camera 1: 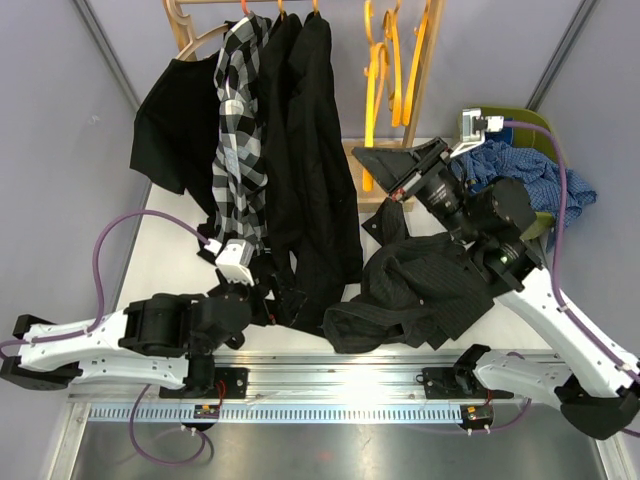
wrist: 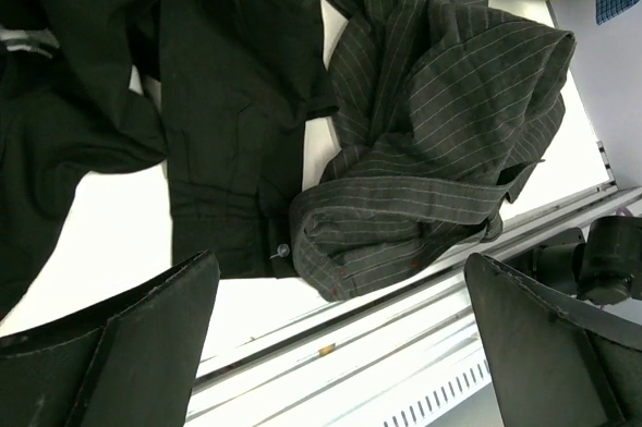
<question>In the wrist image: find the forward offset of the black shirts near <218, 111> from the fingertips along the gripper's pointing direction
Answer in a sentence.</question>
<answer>Moving straight along its axis, the tool tip reaches the level of the black shirts near <218, 111> after 20.7 cm.</answer>
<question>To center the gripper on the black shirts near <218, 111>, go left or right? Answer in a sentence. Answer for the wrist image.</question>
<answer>The side of the gripper that the black shirts near <218, 111> is on is the left.</answer>
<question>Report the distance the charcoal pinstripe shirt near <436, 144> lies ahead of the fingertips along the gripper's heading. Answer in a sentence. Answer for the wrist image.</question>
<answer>Measured along the approach axis, the fingertips are short of the charcoal pinstripe shirt near <436, 144> by 20.0 cm.</answer>
